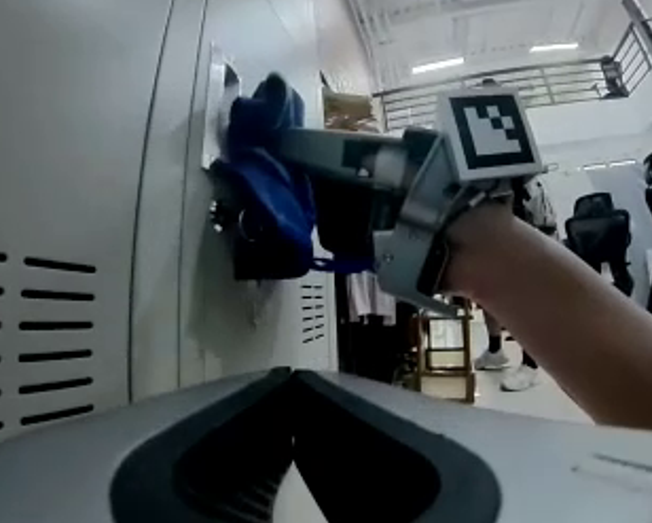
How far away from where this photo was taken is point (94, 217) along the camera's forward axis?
0.110 metres

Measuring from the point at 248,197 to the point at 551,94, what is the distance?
230.79 inches

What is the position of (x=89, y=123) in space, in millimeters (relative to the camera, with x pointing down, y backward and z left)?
(-57, -106, 100)

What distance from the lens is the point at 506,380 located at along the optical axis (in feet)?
5.793

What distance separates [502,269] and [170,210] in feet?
0.700

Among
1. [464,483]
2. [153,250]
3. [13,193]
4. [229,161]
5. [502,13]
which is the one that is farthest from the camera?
[502,13]

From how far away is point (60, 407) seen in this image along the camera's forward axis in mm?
91

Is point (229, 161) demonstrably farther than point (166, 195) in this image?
Yes

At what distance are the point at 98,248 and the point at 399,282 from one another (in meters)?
0.179

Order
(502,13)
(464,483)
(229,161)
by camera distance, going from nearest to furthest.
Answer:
(464,483)
(229,161)
(502,13)

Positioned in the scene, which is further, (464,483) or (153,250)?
(153,250)

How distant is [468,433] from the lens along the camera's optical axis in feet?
0.234

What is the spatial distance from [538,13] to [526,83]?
113.1cm

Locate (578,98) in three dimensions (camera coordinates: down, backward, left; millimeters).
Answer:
(-2386, -3956, -4029)

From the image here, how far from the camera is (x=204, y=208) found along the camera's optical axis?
0.182 meters

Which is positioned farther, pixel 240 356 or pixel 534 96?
pixel 534 96

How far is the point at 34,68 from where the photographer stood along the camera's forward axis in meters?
0.078

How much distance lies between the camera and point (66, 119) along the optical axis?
95 mm

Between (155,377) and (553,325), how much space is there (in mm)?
248

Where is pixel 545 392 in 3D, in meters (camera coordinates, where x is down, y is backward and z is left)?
(0.755, -1.601, -1.226)

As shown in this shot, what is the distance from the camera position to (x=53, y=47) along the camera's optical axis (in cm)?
8.4

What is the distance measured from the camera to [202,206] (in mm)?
180

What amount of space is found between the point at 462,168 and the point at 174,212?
0.173 meters
